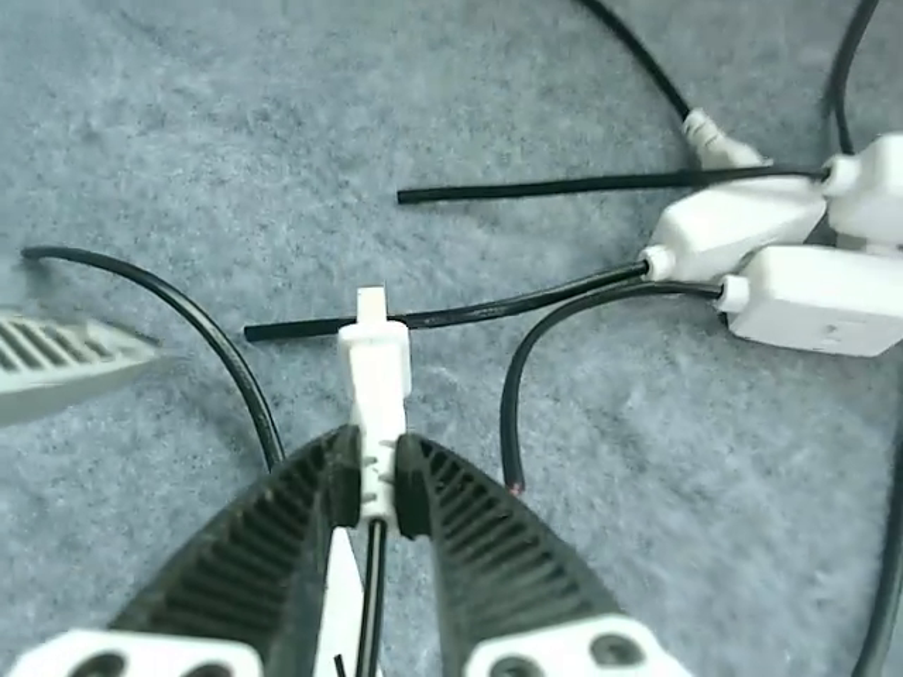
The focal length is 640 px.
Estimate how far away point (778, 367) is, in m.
0.224
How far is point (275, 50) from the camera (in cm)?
26.2
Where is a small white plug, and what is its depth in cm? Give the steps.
Pixel: (823, 299)
Edges: (806, 350), (819, 246)
Span in the image = sqrt((819 - 806)^2 + (350 - 246)^2) = 105 px
Actual span: about 3.4 cm
Distance = focal length * actual span / span in the image = 640 * 3.4 / 105 = 20.7 cm
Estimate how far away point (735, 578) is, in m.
0.197
